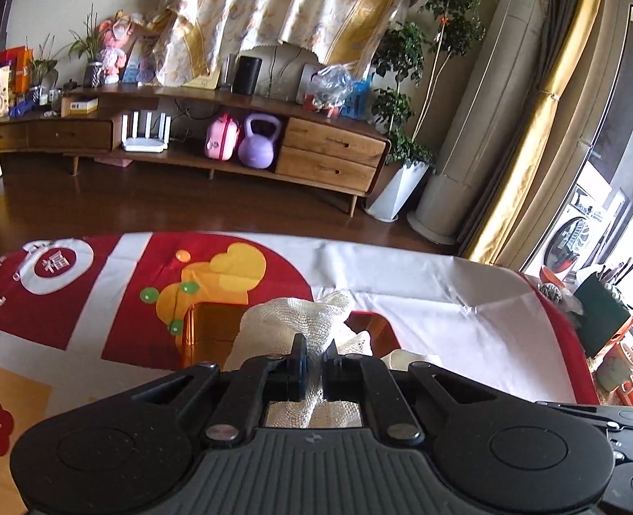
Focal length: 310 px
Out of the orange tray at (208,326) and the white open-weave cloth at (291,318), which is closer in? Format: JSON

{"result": "white open-weave cloth"}

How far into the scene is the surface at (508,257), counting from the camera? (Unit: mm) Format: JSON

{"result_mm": 1579}

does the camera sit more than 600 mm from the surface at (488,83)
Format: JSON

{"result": true}

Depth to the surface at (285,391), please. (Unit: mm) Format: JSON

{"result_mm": 90}

